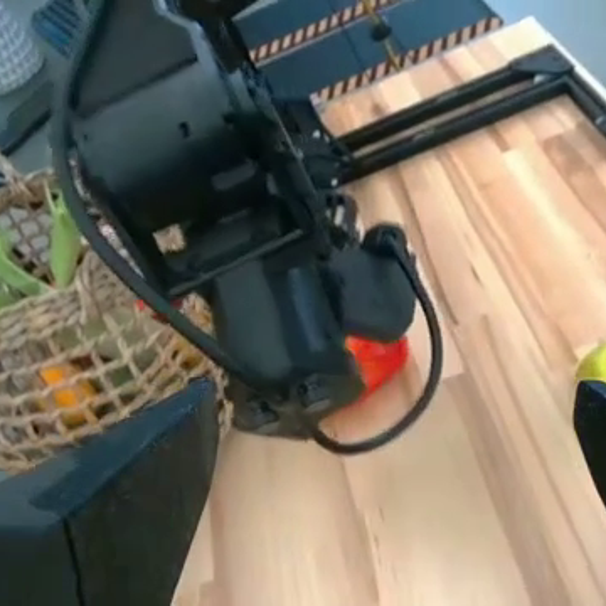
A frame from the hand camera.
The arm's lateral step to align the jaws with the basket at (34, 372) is 25 cm to the left.
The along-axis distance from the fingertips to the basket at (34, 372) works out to 27 cm.
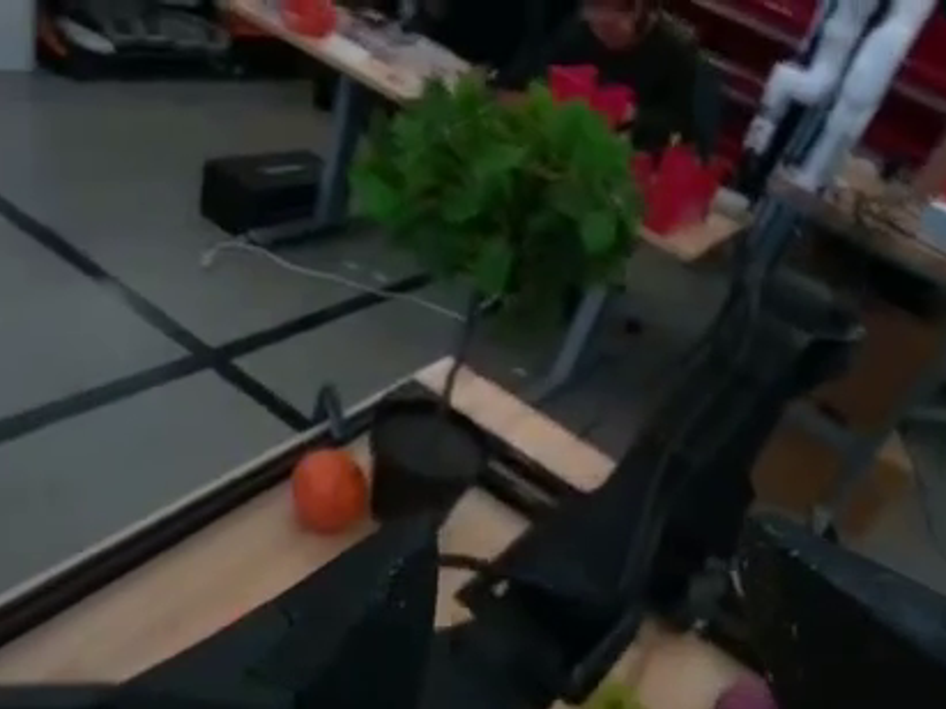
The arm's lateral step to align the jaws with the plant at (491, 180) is 4 cm to the left.
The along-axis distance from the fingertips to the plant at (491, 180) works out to 44 cm.
